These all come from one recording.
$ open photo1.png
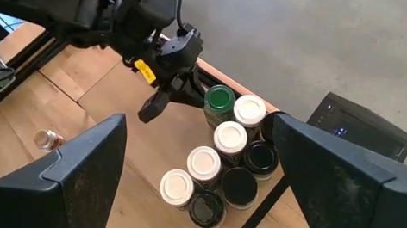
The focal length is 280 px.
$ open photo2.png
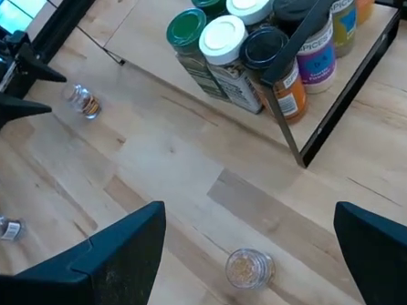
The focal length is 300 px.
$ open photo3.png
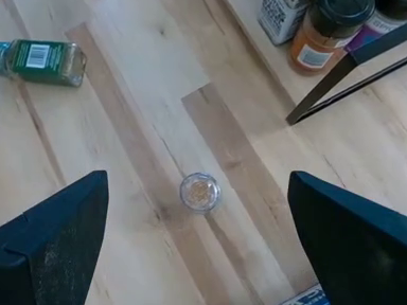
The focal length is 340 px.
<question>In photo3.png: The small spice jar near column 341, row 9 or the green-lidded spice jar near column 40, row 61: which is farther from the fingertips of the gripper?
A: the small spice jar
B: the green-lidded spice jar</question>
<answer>B</answer>
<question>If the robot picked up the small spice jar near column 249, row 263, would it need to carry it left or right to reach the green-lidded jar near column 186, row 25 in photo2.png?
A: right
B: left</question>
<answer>B</answer>
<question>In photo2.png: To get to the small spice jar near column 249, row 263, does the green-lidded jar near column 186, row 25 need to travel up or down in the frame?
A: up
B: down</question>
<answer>B</answer>
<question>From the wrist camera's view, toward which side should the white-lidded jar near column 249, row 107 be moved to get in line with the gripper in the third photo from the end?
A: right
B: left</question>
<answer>B</answer>
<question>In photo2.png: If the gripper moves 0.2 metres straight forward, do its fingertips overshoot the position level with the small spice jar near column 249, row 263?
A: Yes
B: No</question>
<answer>A</answer>
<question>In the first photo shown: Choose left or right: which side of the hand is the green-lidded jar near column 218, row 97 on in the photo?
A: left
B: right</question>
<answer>B</answer>
